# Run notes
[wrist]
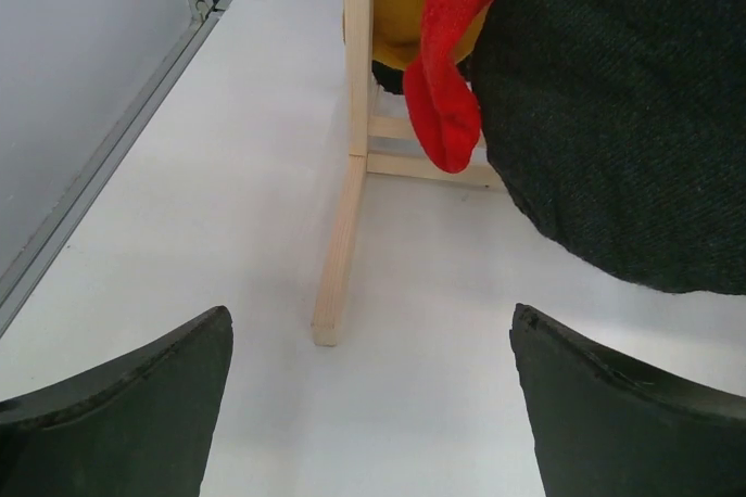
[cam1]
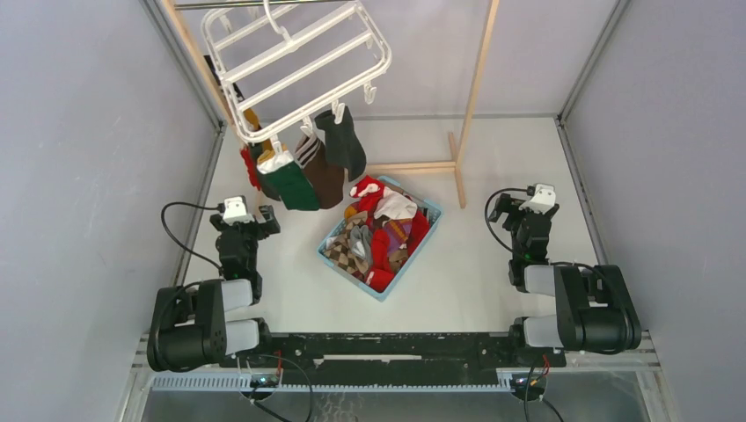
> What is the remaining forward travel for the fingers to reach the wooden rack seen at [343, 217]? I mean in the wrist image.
122 millimeters.
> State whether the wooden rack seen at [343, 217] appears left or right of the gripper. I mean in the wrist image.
Left.
